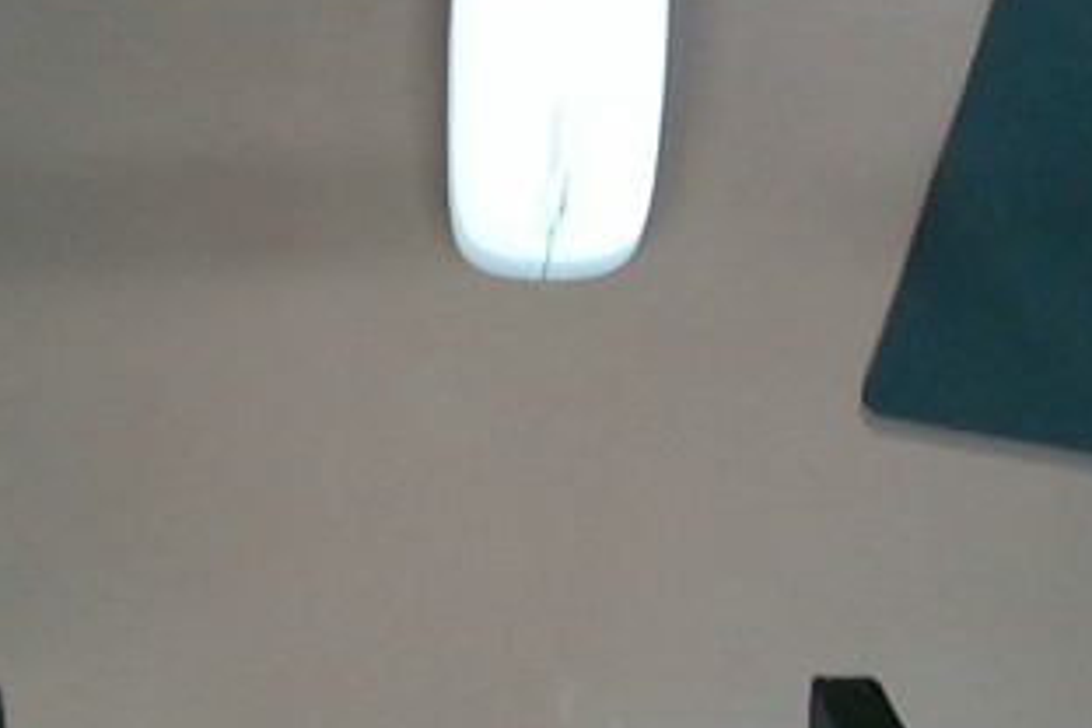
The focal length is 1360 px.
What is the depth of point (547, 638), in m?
0.457
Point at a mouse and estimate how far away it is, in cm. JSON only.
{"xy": [561, 75], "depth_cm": 37.2}
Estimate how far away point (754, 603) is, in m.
0.454
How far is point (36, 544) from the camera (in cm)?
43.9
